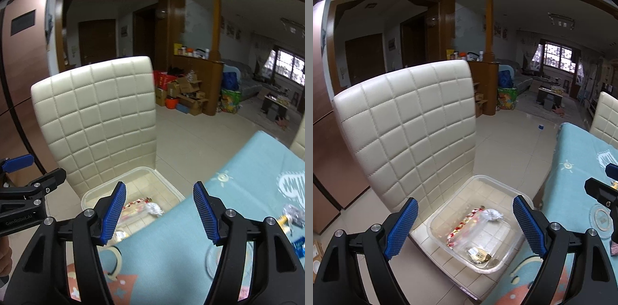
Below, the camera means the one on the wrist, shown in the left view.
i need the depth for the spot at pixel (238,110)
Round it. Roughly 2.3 meters.
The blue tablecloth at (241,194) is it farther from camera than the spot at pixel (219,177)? no
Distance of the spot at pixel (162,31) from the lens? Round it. Its depth is about 1.8 meters.
